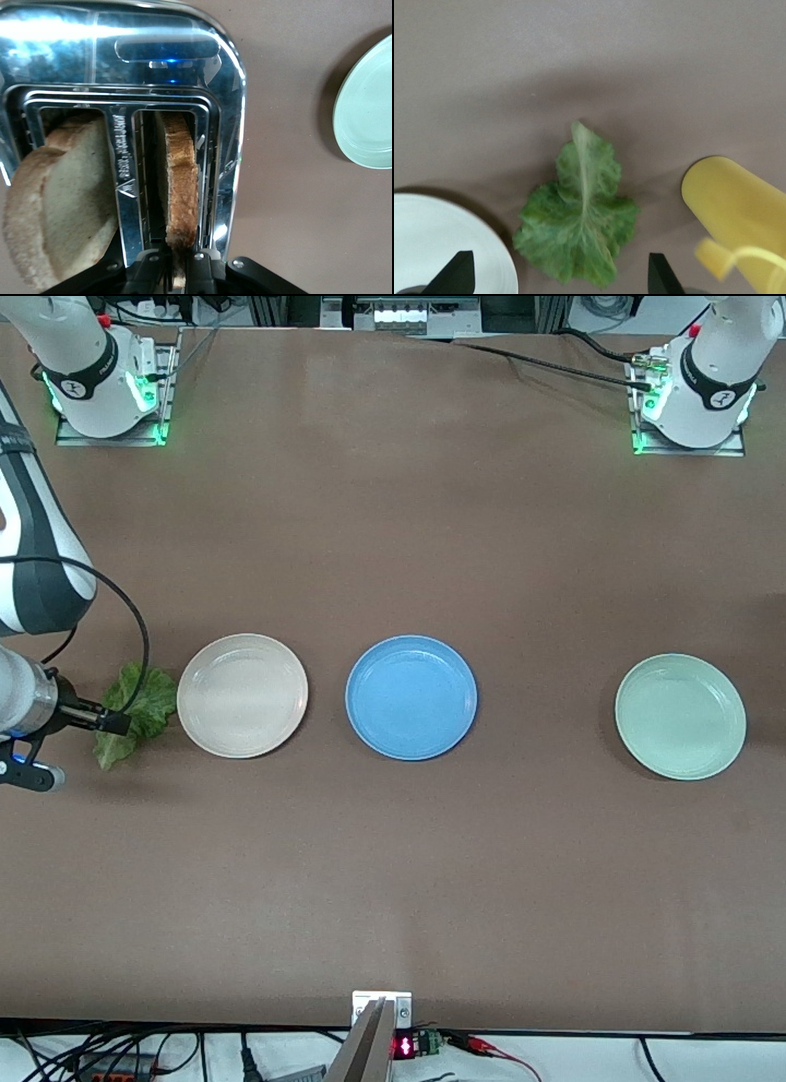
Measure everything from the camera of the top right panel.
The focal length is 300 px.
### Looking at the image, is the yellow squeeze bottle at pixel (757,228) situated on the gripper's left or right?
right

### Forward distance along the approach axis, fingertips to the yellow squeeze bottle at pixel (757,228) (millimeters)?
around 24 mm

